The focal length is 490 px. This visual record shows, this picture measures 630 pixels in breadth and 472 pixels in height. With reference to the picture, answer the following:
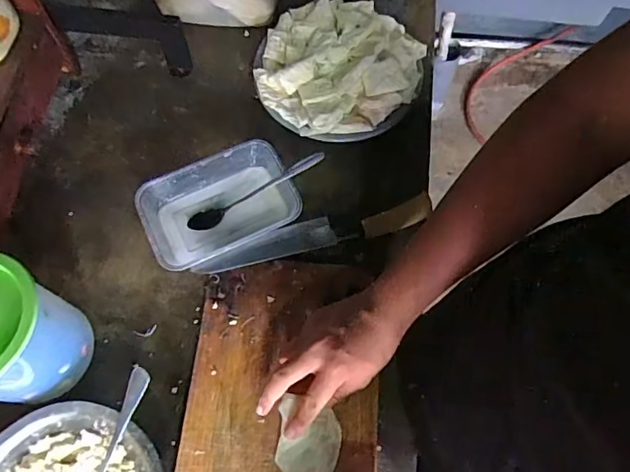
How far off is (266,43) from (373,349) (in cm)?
42.7

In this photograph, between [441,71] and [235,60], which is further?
[441,71]

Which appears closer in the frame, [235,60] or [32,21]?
[32,21]

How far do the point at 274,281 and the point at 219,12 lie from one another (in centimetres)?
40.3

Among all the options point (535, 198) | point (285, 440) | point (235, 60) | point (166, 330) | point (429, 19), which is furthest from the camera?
point (429, 19)

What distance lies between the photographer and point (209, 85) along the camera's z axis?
2.222ft

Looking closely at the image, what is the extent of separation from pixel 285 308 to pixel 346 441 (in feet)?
0.488

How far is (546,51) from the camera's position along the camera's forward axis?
5.519 ft

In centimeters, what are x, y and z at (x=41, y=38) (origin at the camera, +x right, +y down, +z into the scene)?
(-32.4, -23.5, 58.6)

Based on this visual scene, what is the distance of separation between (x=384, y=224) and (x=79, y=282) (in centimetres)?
35.3

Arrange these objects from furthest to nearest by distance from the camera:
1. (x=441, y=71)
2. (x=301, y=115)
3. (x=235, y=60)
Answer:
(x=441, y=71), (x=235, y=60), (x=301, y=115)

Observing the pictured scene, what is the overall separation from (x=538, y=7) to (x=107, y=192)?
818 mm

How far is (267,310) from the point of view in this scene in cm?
53.8

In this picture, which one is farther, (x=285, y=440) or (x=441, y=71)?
(x=441, y=71)

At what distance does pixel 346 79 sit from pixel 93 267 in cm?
37.3

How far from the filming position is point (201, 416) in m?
0.490

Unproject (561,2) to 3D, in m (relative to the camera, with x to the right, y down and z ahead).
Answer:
(0.438, -0.416, 0.879)

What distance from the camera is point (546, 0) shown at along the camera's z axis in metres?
0.878

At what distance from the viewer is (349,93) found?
0.616m

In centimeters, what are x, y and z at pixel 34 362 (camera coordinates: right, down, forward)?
(-25.9, 11.7, 45.6)

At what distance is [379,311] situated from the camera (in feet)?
1.543

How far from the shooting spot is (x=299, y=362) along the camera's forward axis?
1.497 ft

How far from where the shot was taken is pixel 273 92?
0.629 metres
